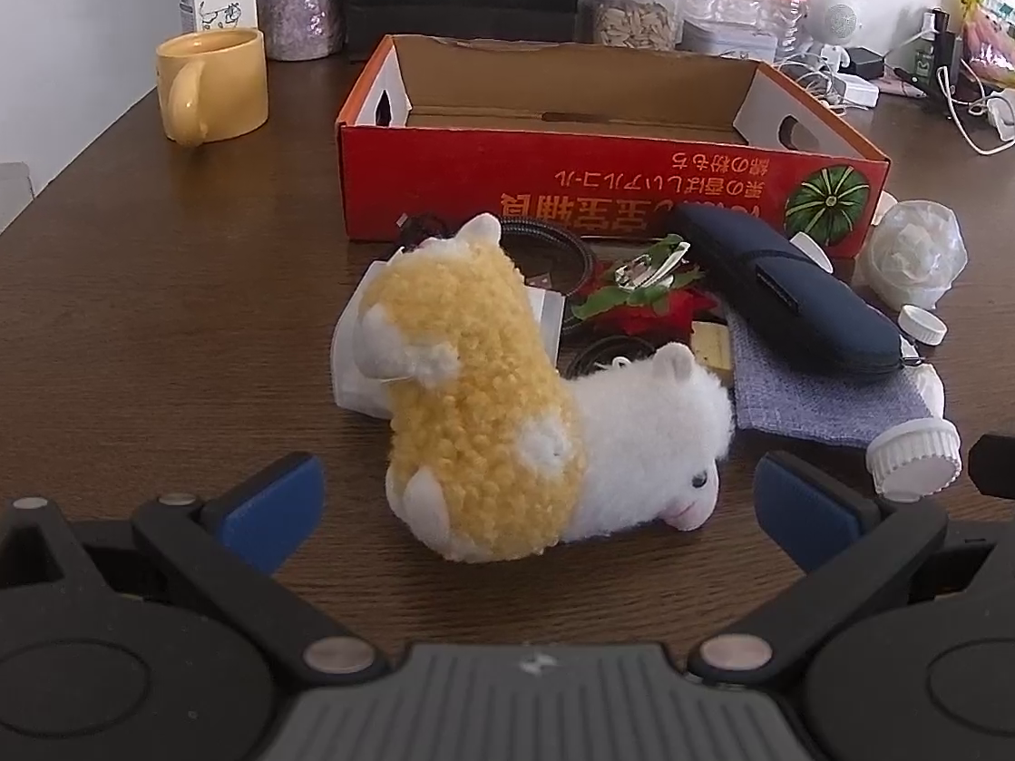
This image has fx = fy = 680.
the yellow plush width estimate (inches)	2.1
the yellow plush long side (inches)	3.9
